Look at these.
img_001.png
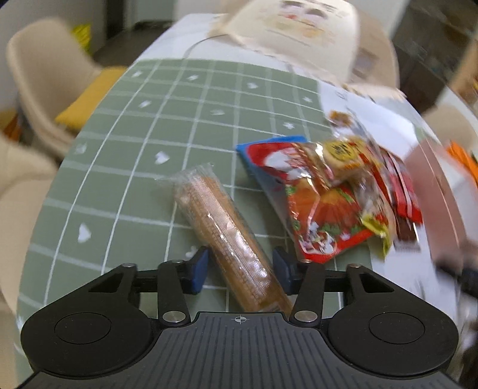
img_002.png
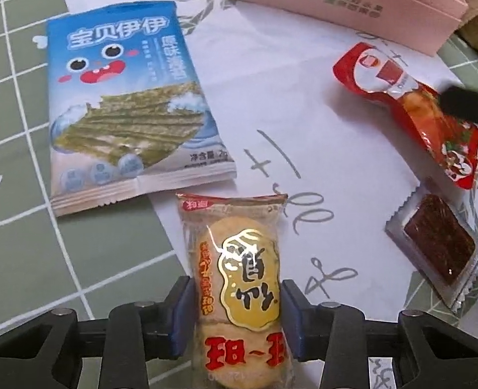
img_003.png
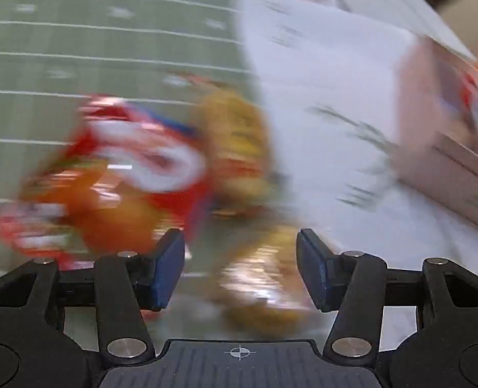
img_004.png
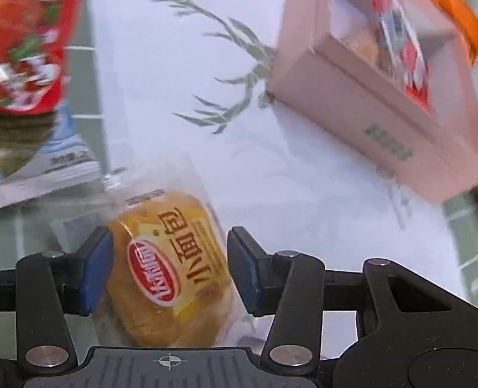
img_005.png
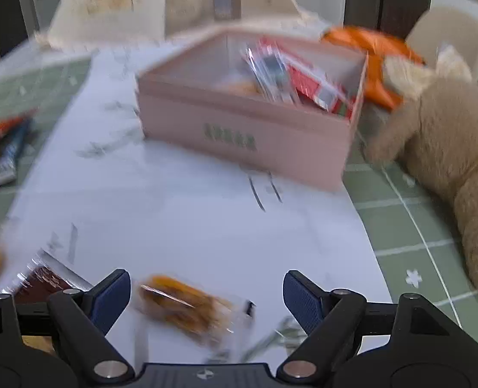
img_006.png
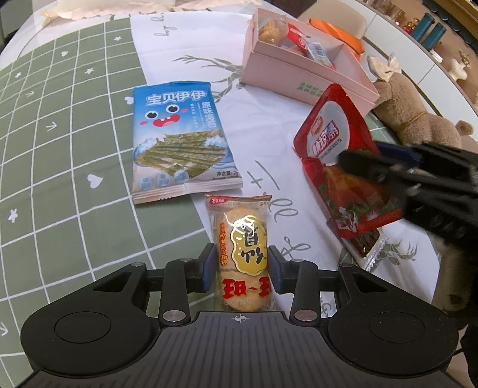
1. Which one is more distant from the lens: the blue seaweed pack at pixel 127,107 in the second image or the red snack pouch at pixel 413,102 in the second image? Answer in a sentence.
The red snack pouch is the farther one.
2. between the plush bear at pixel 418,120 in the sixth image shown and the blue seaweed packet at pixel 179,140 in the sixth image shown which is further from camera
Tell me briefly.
The plush bear, by depth.
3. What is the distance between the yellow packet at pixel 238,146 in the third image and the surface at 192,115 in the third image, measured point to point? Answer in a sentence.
My estimate is 6.8 centimeters.
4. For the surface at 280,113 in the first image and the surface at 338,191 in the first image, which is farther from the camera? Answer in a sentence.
The surface at 280,113 in the first image sits farther back.
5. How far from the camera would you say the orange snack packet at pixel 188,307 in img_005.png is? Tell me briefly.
About 17.1 centimeters from the camera.
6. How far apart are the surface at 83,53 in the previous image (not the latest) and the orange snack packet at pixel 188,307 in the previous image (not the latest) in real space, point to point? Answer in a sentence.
My estimate is 61.3 centimeters.
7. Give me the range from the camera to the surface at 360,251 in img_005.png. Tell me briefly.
22.0 centimeters, roughly.
